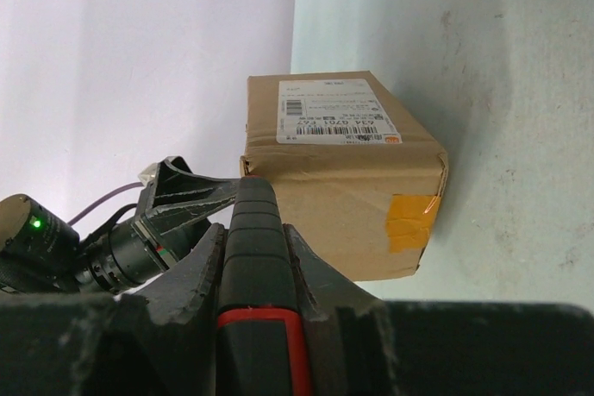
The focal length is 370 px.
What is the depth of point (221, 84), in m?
0.814
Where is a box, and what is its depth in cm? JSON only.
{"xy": [353, 162], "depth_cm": 22.1}
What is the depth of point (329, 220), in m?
0.241
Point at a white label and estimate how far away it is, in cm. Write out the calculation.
Position in the image: (332, 113)
Edge pixels: (278, 112), (384, 112)
Span in pixels = 384 − 278 = 106 px
Physical span ≈ 7.8 cm
Depth = focal length × physical span / span in pixels = 370 × 7.8 / 106 = 27.2 cm
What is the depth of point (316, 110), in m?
0.276
